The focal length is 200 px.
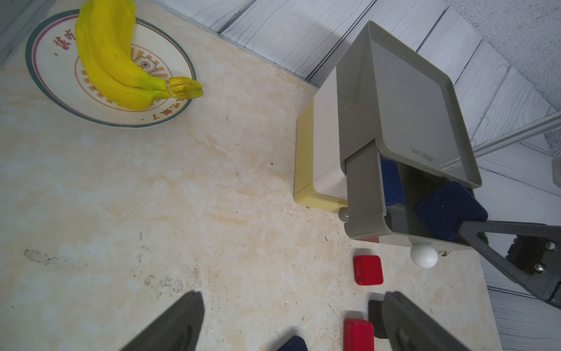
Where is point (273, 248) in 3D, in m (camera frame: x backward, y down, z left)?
(-0.341, 0.101, 0.025)

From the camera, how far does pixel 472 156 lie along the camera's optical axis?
295 millimetres

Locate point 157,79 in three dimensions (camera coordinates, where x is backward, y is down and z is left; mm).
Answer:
(-279, -142, 185)

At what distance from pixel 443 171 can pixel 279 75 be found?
0.39 meters

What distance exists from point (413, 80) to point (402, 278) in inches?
15.26

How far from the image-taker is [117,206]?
264 millimetres

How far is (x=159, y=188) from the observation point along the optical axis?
0.29 metres

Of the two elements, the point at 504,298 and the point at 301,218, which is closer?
the point at 301,218

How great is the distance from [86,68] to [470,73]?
77.1 cm

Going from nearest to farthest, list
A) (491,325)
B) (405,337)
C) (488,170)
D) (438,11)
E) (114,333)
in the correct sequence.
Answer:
1. (405,337)
2. (114,333)
3. (438,11)
4. (491,325)
5. (488,170)

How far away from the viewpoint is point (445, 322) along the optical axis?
0.47 metres

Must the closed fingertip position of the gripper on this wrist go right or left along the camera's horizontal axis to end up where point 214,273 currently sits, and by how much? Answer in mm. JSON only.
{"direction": "left", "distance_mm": 108}

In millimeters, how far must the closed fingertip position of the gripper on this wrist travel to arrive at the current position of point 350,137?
212

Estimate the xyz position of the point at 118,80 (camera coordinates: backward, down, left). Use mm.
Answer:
(-265, -134, 228)

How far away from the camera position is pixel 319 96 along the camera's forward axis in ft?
1.19

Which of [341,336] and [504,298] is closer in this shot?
[341,336]

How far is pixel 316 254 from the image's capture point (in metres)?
0.37

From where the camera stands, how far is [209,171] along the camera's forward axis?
0.33 m

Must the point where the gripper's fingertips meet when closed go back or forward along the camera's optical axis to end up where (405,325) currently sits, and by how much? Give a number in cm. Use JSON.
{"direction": "back", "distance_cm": 1.9}

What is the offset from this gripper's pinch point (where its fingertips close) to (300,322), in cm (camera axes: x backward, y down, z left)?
(-23.0, 16.0, -2.1)

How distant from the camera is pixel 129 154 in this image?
28.7cm

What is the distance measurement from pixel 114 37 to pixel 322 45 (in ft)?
1.23

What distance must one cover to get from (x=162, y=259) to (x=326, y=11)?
1.601 ft

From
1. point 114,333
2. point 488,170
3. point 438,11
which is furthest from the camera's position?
point 488,170

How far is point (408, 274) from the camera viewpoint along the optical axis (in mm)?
464

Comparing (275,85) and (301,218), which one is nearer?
(301,218)

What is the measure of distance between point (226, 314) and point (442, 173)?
0.34 m
